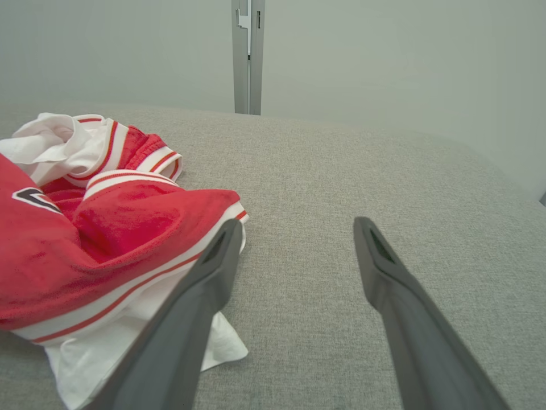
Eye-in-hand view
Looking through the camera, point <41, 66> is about 67cm away.
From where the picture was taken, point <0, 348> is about 16cm away.
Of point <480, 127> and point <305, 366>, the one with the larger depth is point <480, 127>.
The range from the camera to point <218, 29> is 62cm.
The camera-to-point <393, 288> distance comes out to 8cm.
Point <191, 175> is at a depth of 29cm.
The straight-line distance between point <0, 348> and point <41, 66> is 77cm.
